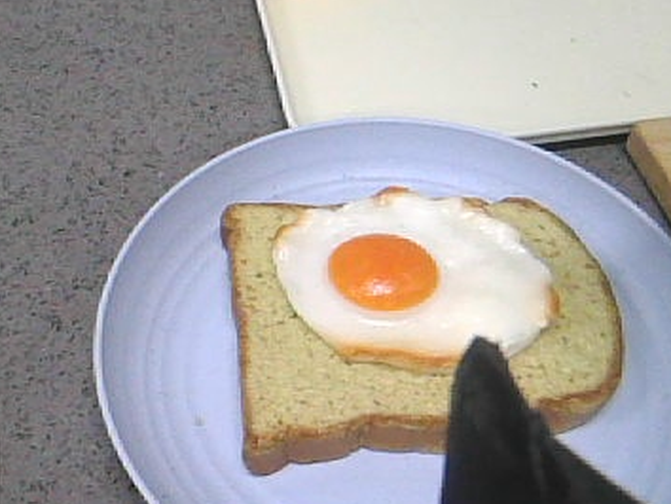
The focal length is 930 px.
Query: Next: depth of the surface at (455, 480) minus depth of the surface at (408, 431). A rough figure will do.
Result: -21 cm
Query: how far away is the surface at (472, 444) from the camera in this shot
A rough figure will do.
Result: 11 cm
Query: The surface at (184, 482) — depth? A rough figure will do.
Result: 31 cm
